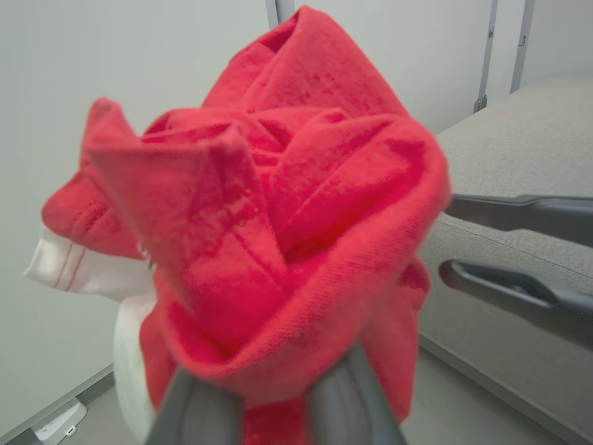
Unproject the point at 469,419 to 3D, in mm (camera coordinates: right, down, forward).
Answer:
(297, 339, 529)

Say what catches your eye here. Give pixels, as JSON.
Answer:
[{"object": "cloth", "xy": [280, 209]}]

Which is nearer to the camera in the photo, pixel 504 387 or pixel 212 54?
pixel 504 387

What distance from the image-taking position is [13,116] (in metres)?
0.40

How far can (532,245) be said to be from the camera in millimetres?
383

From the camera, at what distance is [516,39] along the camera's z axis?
1247mm

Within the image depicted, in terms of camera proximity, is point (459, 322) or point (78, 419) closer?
point (459, 322)

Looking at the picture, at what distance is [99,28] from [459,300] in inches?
26.94

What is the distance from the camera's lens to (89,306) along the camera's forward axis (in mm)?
572

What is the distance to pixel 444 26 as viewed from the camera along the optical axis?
1039 millimetres

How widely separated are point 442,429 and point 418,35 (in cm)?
105.9

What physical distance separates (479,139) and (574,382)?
0.43 metres

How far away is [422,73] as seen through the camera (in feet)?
3.44

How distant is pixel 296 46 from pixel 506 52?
1664mm

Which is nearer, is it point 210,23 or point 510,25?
point 210,23

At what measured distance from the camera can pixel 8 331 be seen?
49.0 centimetres

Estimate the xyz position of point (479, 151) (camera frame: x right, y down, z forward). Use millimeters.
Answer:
(336, -131, 562)

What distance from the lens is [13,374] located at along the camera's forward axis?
1.695ft
